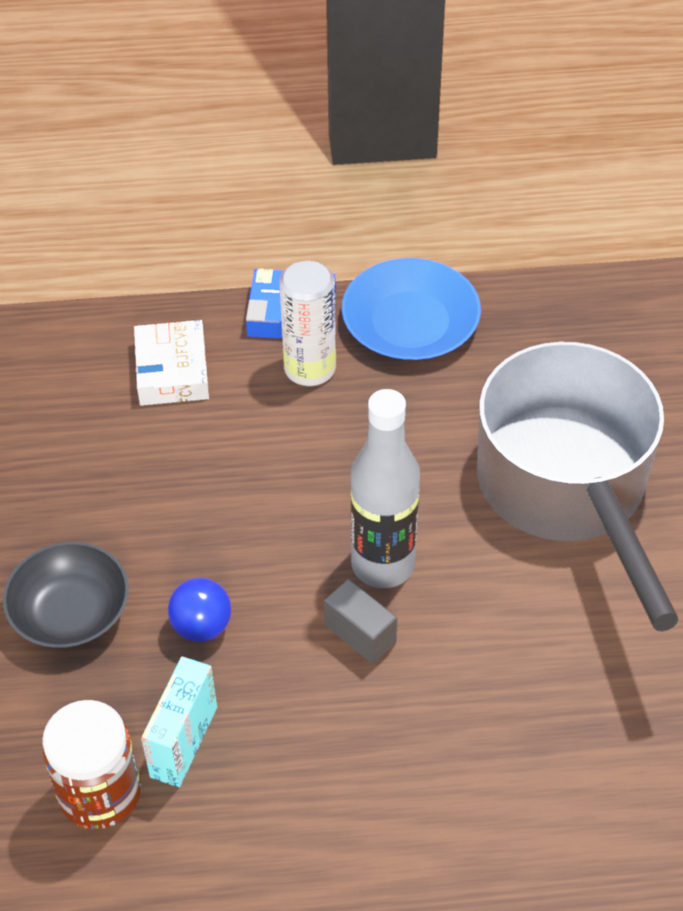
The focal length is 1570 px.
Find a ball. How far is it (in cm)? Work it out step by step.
Location: (199, 609)
Opposite edges: (168, 609), (230, 609)
Apparent span = 230 - 168 = 62 px
True span ≈ 5.5 cm
Distance = focal length * true span / apparent span = 1570 * 5.5 / 62 = 139.3 cm
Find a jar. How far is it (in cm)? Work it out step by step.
Location: (92, 764)
Opposite edges: (50, 778), (133, 750)
Apparent span = sqrt((133 - 50)^2 + (778 - 750)^2) = 88 px
True span ≈ 6.8 cm
Distance = focal length * true span / apparent span = 1570 * 6.8 / 88 = 121.3 cm
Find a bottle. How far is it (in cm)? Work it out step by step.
Location: (384, 497)
Opposite edges: (351, 488), (418, 488)
Apparent span = 418 - 351 = 67 px
True span ≈ 5.8 cm
Distance = focal length * true span / apparent span = 1570 * 5.8 / 67 = 135.9 cm
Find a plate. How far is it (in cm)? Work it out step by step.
Location: (411, 308)
Opposite edges: (342, 308), (479, 308)
Apparent span = 479 - 342 = 137 px
True span ≈ 14.3 cm
Distance = focal length * true span / apparent span = 1570 * 14.3 / 137 = 163.9 cm
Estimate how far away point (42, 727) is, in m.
1.370
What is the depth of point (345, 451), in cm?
155.6
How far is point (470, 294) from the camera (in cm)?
165.8
